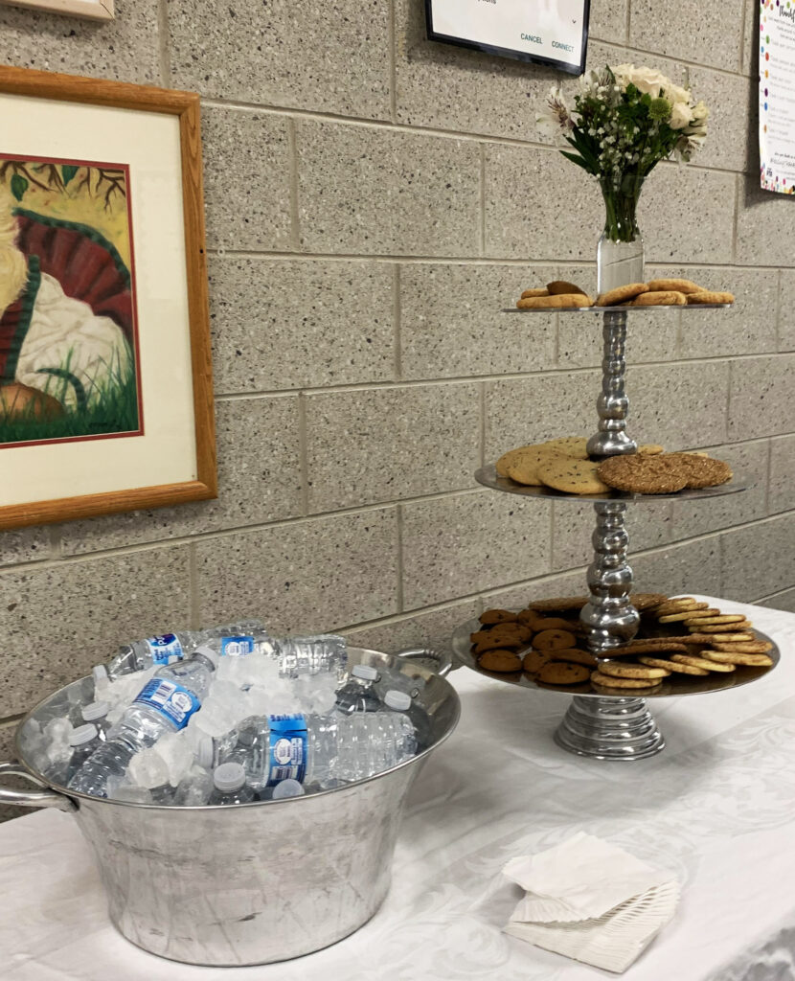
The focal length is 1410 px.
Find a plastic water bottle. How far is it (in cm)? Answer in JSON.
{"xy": [175, 646], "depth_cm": 163.5}
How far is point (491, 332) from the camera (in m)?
2.229
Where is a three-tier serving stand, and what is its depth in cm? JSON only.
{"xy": [613, 571], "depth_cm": 183.8}
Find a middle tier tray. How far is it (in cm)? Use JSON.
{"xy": [633, 498], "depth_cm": 166.6}
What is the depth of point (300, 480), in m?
2.010
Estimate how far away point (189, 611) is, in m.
1.916
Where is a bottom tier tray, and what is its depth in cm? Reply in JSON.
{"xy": [613, 711], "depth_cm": 182.7}
